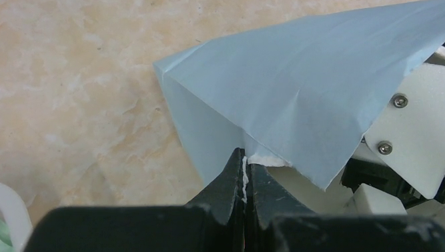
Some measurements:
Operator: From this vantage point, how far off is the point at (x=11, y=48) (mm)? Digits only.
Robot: 359
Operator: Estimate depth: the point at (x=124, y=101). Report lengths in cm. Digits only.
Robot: 36.8
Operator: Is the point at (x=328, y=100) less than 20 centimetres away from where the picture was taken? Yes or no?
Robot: Yes.
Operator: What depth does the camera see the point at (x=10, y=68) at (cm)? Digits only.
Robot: 35.3
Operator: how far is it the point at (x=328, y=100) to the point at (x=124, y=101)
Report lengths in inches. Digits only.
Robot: 12.1
